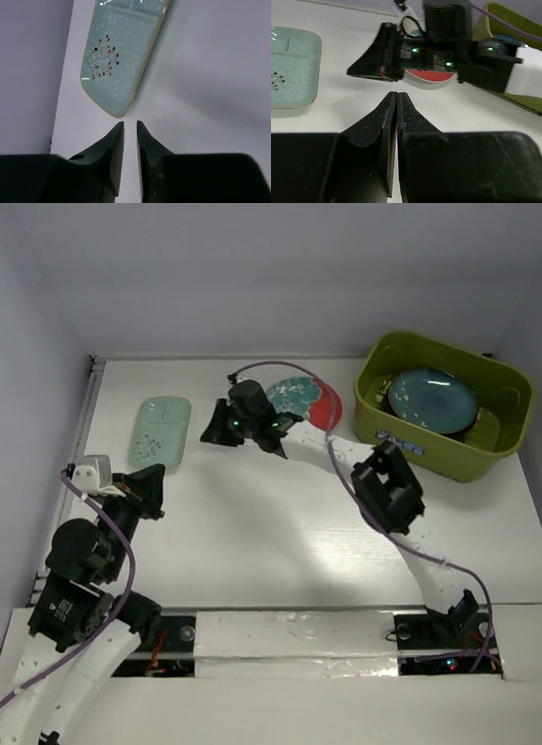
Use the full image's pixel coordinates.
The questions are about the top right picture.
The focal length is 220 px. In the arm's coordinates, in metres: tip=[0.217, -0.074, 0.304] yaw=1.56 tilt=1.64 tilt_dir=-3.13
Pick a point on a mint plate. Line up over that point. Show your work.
Mint plate: pixel (280, 67)
Spot straight below the gripper: (338, 200)
Error right in the picture ~ -0.169 m
Error up in the picture ~ 0.231 m
Picture right, in the arm's axes = (cos(yaw), sin(yaw)) = (cos(1.56), sin(1.56)) = (0.011, 1.000)
Picture up, in the arm's axes = (-sin(yaw), cos(yaw)) = (-1.000, 0.011)
Move = error right * picture right + error up * picture up = -0.169 * (0.011, 1.000) + 0.231 * (-1.000, 0.011) = (-0.233, -0.166) m
Target = tip + move = (0.217, -0.074) + (-0.233, -0.166) = (-0.016, -0.240) m
Distance to move = sqrt((-0.233)**2 + (-0.166)**2) = 0.286 m
Lined up before the move (within 0.02 m)? 0.286 >= 0.02, so no
